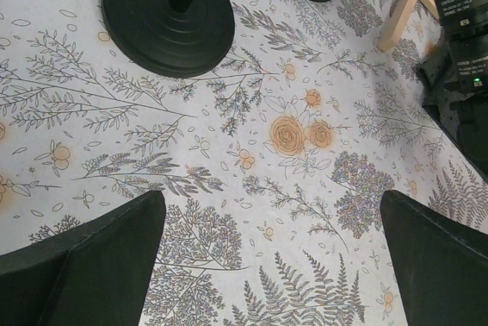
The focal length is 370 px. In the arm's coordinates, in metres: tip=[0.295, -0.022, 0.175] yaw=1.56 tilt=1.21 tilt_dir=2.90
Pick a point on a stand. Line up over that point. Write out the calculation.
Stand: at (165, 4)
Going straight down, the gripper lands at: (167, 221)
Offset right in the image ~ -0.023 m
Offset up in the image ~ 0.171 m
Image right, in the arm's axes = (cos(yaw), sin(yaw)) = (cos(1.56), sin(1.56)) = (0.011, 1.000)
Image up, in the arm's axes = (-sin(yaw), cos(yaw)) = (-1.000, 0.011)
Move = offset right * image right + offset up * image up = -0.023 * (0.011, 1.000) + 0.171 * (-1.000, 0.011) = (-0.171, -0.021) m
Target = tip + move = (0.295, -0.022) + (-0.171, -0.021) = (0.124, -0.043) m
Distance to move = sqrt((-0.171)**2 + (-0.021)**2) = 0.172 m
Lined up before the move (within 0.02 m)? 0.172 >= 0.02, so no
